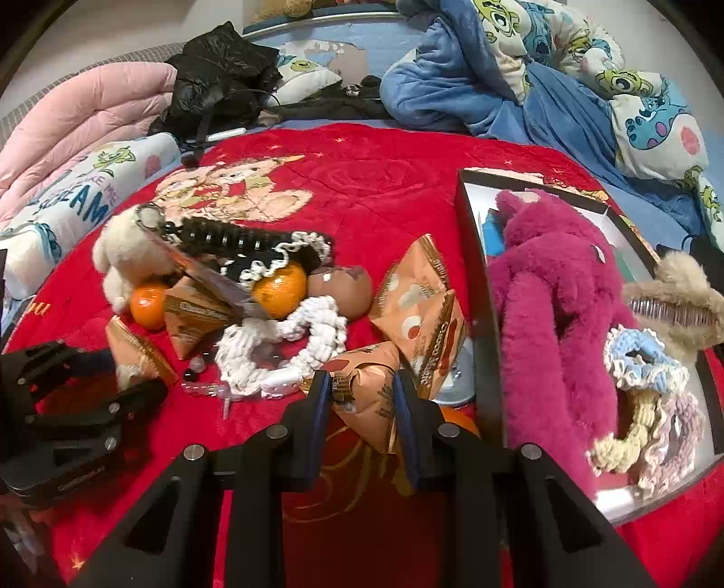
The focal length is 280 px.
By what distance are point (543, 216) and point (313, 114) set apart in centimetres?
90.2

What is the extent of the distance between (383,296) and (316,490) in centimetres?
11.7

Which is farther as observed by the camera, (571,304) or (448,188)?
(448,188)

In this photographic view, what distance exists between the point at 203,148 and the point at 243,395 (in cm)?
83.5

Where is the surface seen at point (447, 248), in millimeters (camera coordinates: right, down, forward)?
(76, -52, 232)

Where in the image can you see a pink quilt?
(81,131)

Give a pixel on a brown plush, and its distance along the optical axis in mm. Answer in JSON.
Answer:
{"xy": [340, 284], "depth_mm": 166}

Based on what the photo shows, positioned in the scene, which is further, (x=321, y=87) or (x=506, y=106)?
(x=321, y=87)

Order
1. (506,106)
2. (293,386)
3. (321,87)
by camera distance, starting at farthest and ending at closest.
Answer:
(321,87) > (506,106) > (293,386)

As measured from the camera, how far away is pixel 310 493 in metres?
0.107

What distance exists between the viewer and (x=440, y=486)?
0.066 metres

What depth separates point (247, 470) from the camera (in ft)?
0.198

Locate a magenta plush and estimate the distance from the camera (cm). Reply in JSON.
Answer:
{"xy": [551, 294], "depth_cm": 11.6}

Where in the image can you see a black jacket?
[217, 81]

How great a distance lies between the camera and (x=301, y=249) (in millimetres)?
167

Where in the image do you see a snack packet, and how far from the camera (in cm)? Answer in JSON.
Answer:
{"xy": [366, 402], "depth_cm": 11.5}

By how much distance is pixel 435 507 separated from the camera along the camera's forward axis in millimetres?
99

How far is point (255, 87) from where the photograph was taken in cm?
76.8

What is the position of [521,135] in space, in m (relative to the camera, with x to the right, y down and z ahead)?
(0.404, -0.433, 0.516)

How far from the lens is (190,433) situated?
4.87 inches

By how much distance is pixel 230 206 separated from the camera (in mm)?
306

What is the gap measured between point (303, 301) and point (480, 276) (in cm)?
11.1

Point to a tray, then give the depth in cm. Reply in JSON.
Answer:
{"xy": [475, 289], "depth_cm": 16.7}
